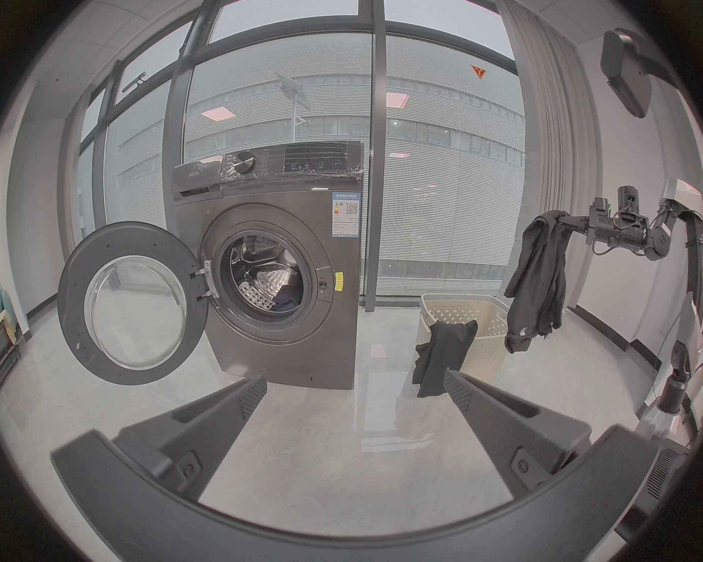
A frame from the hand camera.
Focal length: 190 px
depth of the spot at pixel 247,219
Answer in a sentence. The camera sees the spot at pixel 247,219 at a depth of 47.1 centimeters.
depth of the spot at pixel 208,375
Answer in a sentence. The camera sees the spot at pixel 208,375 at a depth of 68.7 centimeters.
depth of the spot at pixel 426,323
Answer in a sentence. The camera sees the spot at pixel 426,323 at a depth of 65.3 centimeters.
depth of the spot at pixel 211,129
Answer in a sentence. The camera sees the spot at pixel 211,129 at a depth of 94.2 centimeters.
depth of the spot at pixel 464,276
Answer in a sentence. The camera sees the spot at pixel 464,276 at a depth of 134.1 centimeters.
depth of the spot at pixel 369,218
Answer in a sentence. The camera sees the spot at pixel 369,218 at a depth of 107.7 centimeters.
